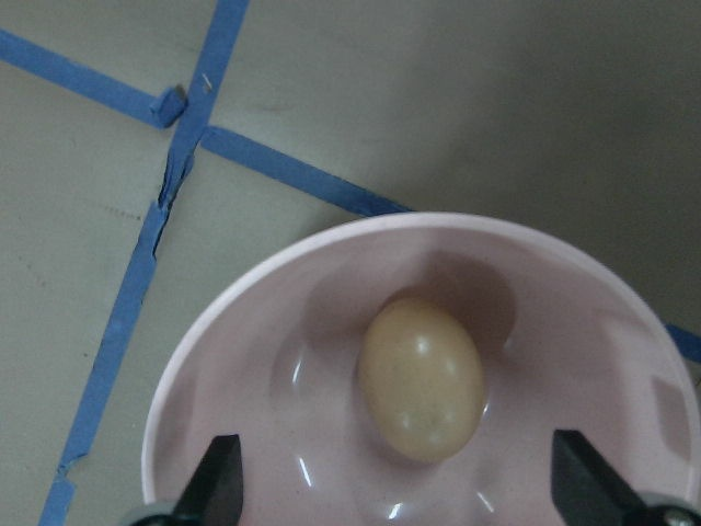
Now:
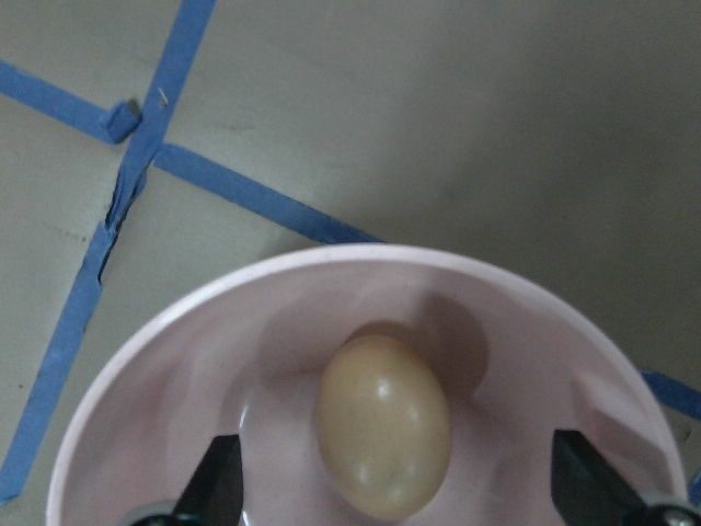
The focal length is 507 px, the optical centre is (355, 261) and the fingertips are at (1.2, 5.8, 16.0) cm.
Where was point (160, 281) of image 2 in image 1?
[210, 254]
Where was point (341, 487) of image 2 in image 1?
[386, 433]
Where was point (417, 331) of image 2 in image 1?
[450, 292]
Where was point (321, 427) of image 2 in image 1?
[366, 381]
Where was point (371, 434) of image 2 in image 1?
[413, 386]
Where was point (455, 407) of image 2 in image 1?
[486, 358]
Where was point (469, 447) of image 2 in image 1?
[499, 395]
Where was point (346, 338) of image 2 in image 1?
[384, 301]
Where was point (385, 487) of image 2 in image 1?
[426, 432]
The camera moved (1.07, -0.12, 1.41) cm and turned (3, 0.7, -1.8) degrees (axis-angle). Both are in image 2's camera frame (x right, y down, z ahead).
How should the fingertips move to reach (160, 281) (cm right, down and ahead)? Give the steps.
In image 1: (210, 254)
Lens distortion: small
Corrected for the turn = (210, 254) rotated by (-3, -0.7, 1.8) degrees = (203, 276)
Shift in x = 203 - 160 = 43 px
Pixels from centre = 203 - 355 = -152 px
Depth = (focal length * move right - pixels from centre * move ahead) / shift = (507 * 1.07 - (-152) * 1.41) / 43 = (542.49 - (-214.32)) / 43 = 756.81 / 43 = 17.6 cm
Right of the camera = (x - centre x) * depth / focal length = (160 - 355) * 17.6 / 507 = -6.8 cm
Down from the camera = (y - centre y) * depth / focal length = (281 - 261) * 17.6 / 507 = 0.7 cm
From the fingertips = (right, down, depth) - fingertips = (-6.8, 0.7, 17.6) - (1.2, 5.8, 16.0) = (-8.0, -5.1, 1.6) cm
Between the fingers? no
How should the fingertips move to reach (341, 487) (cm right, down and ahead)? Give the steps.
In image 1: (386, 433)
Lens distortion: small
Corrected for the turn = (386, 433) rotated by (-3, -0.7, 1.8) degrees = (374, 464)
Shift in x = 374 - 341 = 33 px
Pixels from centre = 374 - 355 = 19 px
Depth = (focal length * move right - pixels from centre * move ahead) / shift = (507 * 1.07 - 19 * 1.41) / 33 = (542.49 - 26.79) / 33 = 515.7 / 33 = 15.6 cm
Right of the camera = (x - centre x) * depth / focal length = (341 - 355) * 15.6 / 507 = -0.4 cm
Down from the camera = (y - centre y) * depth / focal length = (487 - 261) * 15.6 / 507 = 7.0 cm
From the fingertips = (right, down, depth) - fingertips = (-0.4, 7.0, 15.6) - (1.2, 5.8, 16.0) = (-1.6, 1.2, -0.4) cm
Between the fingers? maybe
